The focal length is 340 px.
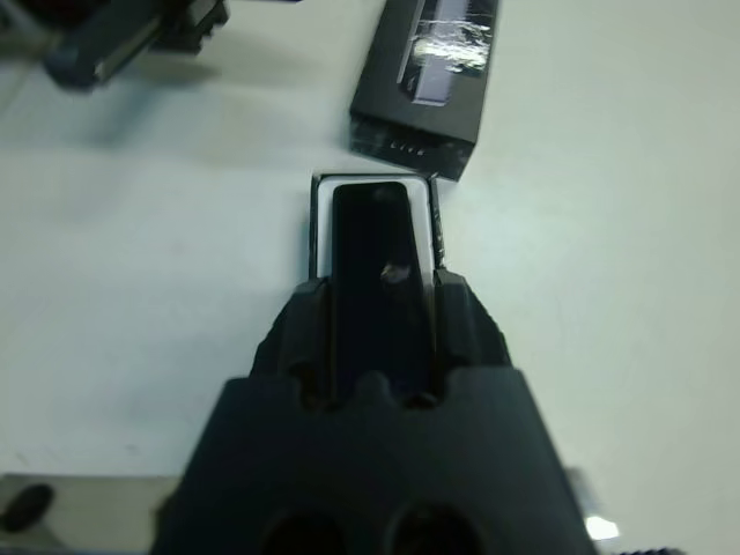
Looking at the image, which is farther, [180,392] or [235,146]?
[235,146]

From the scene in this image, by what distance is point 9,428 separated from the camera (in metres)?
0.116

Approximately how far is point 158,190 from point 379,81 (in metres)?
0.103

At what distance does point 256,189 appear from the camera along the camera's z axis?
0.149 meters

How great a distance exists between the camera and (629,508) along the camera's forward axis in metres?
0.124

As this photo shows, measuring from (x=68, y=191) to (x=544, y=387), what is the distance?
0.698ft

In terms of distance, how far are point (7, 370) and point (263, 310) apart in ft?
0.309

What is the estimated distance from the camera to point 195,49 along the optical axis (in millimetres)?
148

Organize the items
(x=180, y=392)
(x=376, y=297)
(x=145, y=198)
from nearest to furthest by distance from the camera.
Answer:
(x=376, y=297), (x=180, y=392), (x=145, y=198)

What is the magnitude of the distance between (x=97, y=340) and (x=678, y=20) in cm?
35.3

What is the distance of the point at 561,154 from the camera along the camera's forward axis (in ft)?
0.545

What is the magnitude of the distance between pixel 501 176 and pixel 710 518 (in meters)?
0.161

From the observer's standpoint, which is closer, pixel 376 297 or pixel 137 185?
pixel 376 297

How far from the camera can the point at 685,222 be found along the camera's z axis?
0.159 meters

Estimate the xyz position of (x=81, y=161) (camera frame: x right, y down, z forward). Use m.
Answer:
(-0.132, -0.059, 0.148)

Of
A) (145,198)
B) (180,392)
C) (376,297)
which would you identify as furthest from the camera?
(145,198)

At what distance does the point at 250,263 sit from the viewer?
0.140 meters

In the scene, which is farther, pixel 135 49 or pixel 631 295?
pixel 631 295

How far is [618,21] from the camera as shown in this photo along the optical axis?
197mm

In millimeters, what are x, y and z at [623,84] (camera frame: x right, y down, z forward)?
(130, -114, 182)

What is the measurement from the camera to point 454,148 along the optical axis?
13.7 cm

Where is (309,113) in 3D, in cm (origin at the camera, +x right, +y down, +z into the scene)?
(-3.5, -8.7, 16.3)

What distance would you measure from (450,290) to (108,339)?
0.127 m
